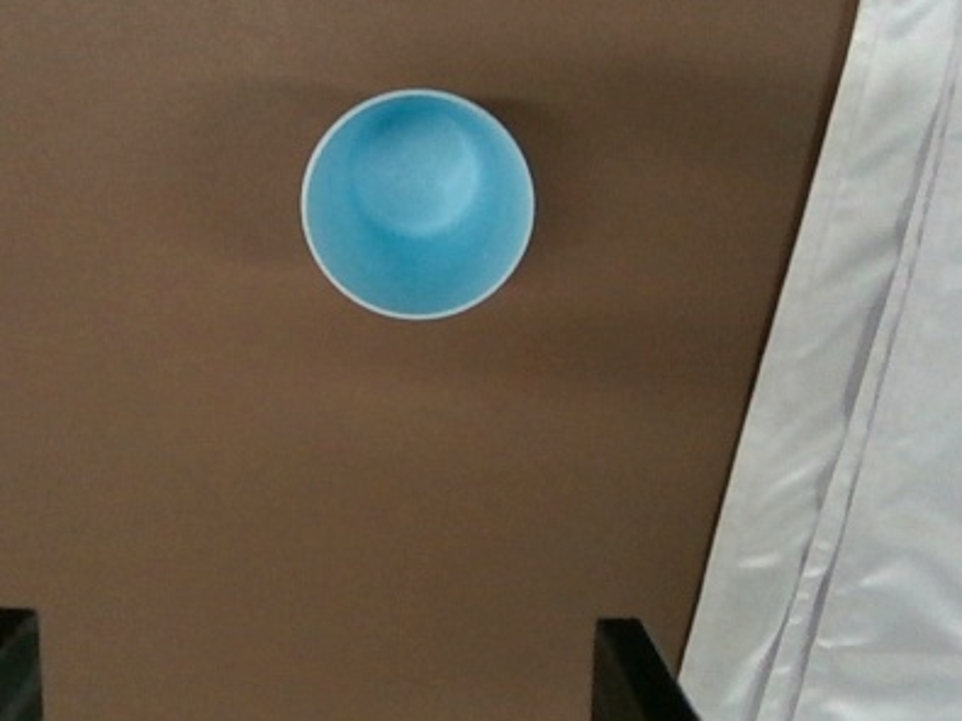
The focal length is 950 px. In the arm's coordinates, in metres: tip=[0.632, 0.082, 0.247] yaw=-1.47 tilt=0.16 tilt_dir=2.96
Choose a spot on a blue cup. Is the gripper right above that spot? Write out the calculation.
Blue cup: pixel (420, 203)
Spot straight below the gripper: (379, 311)
Error right in the picture ≈ 0.019 m
Error up in the picture ≈ 0.047 m
Picture right, in the arm's axes = (cos(yaw), sin(yaw)) = (cos(-1.47), sin(-1.47)) = (0.101, -0.995)
Picture up, in the arm's axes = (-sin(yaw), cos(yaw)) = (0.995, 0.101)
Move = error right × picture right + error up × picture up = 0.019 × (0.101, -0.995) + 0.047 × (0.995, 0.101) = (0.049, -0.014) m
Goal = tip + move = (0.632, 0.082) + (0.049, -0.014) = (0.681, 0.068) m
Length of the move = √(0.049² + (-0.014)²) = 0.051 m
Lined up (within 0.02 m)? 0.051 ≥ 0.02, so no
